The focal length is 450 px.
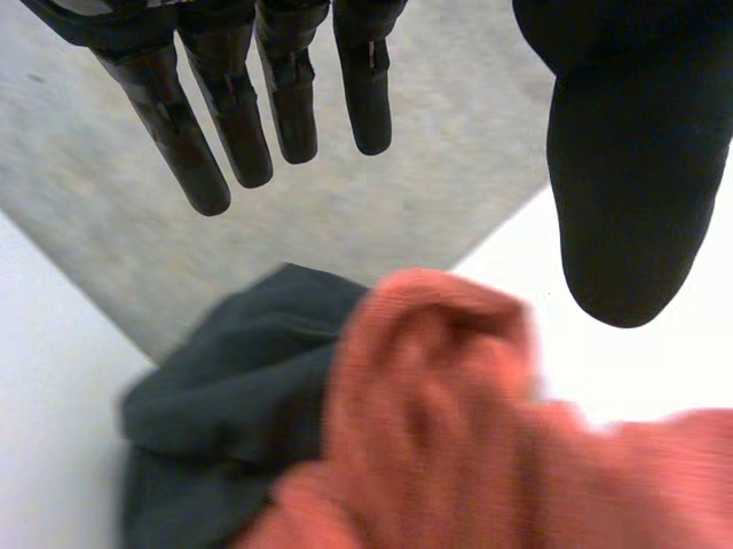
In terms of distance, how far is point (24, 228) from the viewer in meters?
0.489

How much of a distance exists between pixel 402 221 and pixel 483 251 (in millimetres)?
109

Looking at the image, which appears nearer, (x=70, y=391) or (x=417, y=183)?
(x=70, y=391)

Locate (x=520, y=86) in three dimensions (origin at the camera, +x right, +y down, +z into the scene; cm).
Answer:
(20.1, -25.3, 58.7)

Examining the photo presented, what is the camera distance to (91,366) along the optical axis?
42.5cm

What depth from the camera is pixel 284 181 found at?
538 mm

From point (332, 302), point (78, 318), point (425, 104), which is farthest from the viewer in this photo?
point (425, 104)

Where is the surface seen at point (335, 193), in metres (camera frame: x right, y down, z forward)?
(-0.040, -0.104, 0.552)

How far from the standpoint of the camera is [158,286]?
52.2cm

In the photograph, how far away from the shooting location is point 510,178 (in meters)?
0.596

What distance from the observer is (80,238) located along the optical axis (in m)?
0.500

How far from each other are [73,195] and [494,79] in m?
0.524

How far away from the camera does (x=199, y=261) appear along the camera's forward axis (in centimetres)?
52.8

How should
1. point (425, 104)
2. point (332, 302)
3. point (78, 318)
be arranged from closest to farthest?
point (332, 302)
point (78, 318)
point (425, 104)

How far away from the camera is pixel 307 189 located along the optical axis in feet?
1.786

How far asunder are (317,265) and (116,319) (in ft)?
0.790

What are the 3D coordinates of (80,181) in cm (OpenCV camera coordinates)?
(-31.8, -10.8, 49.5)

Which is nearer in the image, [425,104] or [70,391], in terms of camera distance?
[70,391]

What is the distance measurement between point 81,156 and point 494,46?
51.2cm

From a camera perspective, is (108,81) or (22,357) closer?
(22,357)

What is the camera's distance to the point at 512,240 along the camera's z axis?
0.522 m

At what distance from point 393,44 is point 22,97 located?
1.370 feet

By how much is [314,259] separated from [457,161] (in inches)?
8.77
